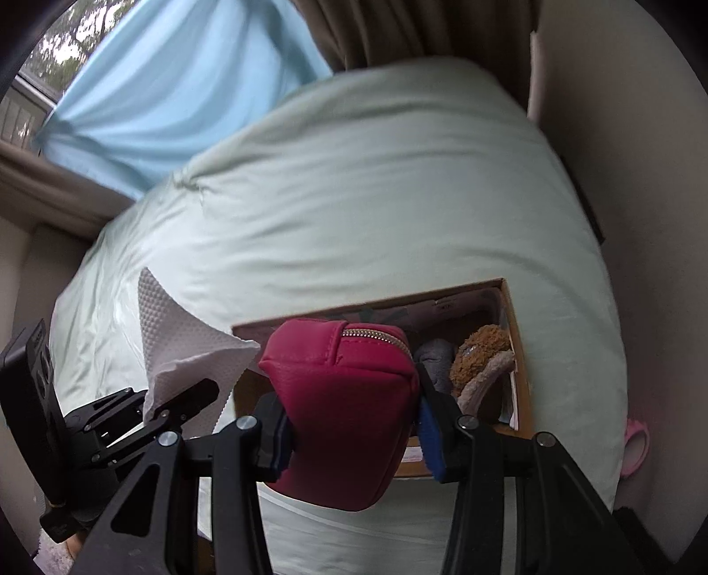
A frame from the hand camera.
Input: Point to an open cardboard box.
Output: <515, 336>
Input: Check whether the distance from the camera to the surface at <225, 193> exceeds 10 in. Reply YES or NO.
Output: YES
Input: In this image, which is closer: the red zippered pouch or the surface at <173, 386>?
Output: The red zippered pouch, by the look of it.
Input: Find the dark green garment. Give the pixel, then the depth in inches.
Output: I don't see the dark green garment anywhere in the frame.
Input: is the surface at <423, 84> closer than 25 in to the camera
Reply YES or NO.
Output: YES
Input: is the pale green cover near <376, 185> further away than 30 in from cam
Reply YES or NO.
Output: NO
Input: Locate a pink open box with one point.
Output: I don't see the pink open box anywhere in the frame.
